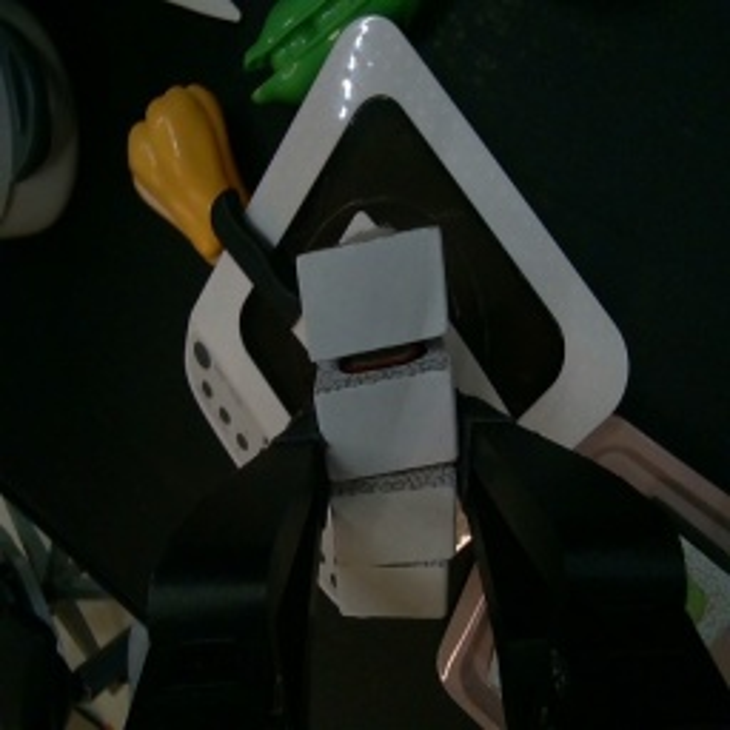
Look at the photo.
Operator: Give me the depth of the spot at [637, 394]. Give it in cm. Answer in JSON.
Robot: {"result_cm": 19.3}
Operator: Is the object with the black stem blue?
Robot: No, it's yellow-orange.
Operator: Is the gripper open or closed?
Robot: Partly open, around white blocks.
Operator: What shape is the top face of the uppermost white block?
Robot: Roughly rectangular.
